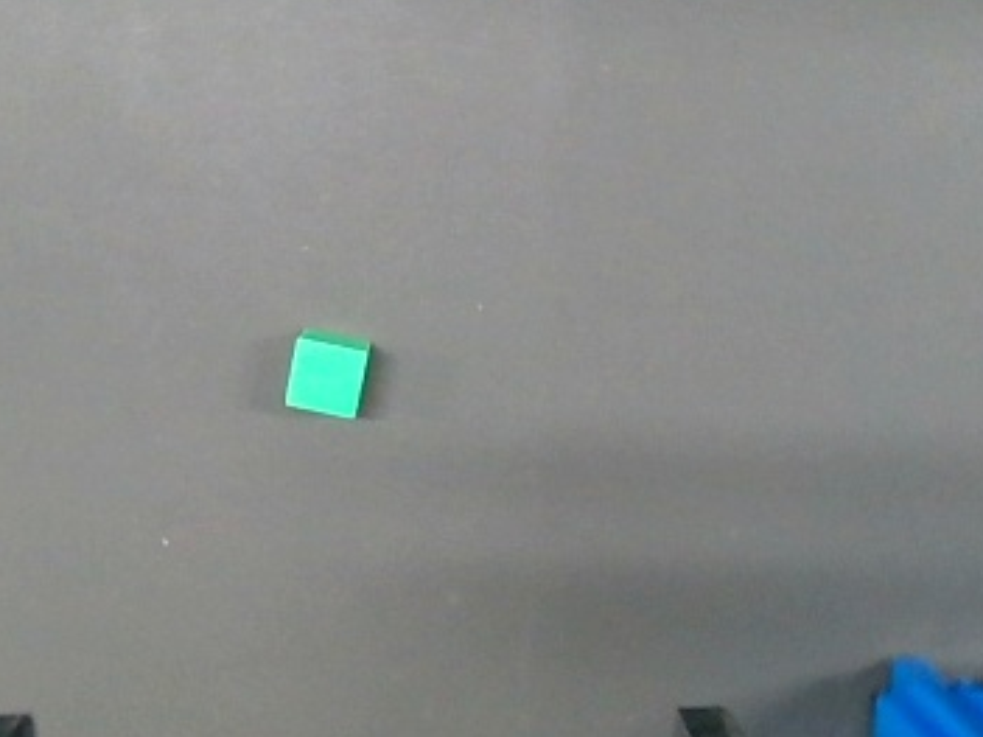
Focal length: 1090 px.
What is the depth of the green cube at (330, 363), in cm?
56.5
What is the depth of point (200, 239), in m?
0.566
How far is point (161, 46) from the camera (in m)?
0.550
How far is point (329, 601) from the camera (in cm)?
59.8
